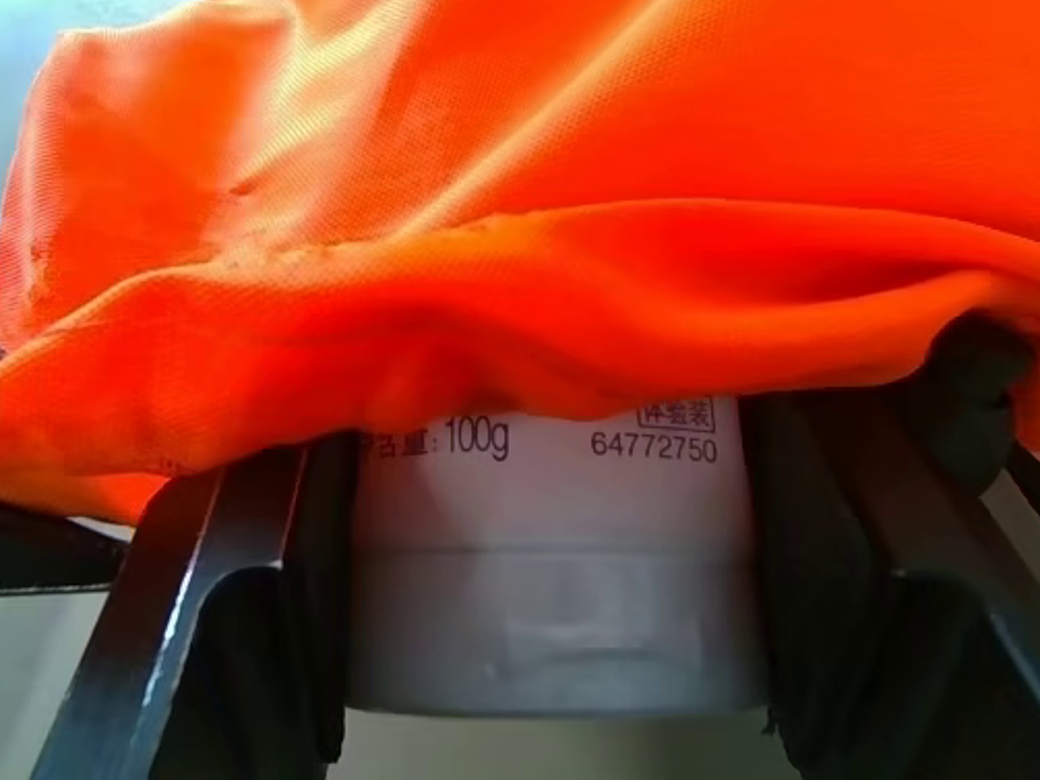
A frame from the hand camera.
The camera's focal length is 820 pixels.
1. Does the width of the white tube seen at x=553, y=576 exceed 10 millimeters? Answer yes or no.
Yes
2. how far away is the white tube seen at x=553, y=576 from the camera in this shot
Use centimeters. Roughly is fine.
7
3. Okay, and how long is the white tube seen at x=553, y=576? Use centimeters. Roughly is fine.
4
